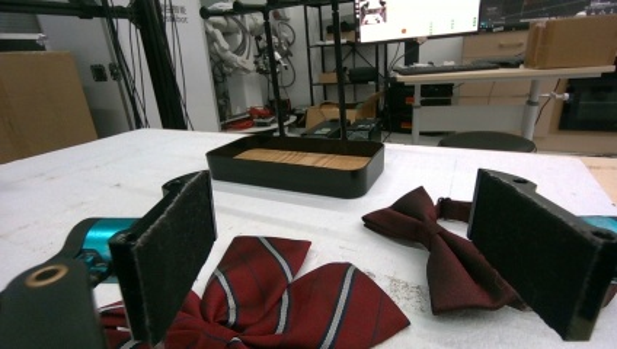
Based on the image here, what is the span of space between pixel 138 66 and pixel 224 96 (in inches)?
68.93

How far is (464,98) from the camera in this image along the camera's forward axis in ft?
6.717

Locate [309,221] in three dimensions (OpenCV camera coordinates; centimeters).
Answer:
(0.1, 4.0, 26.7)

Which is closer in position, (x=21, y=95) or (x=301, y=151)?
(x=301, y=151)

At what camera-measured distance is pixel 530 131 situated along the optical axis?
168.0 cm

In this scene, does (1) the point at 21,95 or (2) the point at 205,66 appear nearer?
(1) the point at 21,95

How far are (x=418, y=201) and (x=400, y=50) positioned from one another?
3.133m

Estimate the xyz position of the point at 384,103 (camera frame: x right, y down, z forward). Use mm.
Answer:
(670, -613, 2768)

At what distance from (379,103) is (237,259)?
2825 mm

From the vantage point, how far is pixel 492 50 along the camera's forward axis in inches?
84.79

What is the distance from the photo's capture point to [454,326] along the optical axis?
0.157 metres

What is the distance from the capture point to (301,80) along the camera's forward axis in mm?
3472

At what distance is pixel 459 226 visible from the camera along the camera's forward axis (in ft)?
0.790

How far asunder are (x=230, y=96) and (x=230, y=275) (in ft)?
10.391

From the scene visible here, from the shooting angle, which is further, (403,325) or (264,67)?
(264,67)

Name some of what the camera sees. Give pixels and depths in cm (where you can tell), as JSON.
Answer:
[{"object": "striped bow tie", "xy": [291, 295]}, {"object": "plain bow tie", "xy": [440, 246]}, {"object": "black tray", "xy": [294, 175], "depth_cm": 32.0}]

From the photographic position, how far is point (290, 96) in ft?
11.784

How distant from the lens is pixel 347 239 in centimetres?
23.9
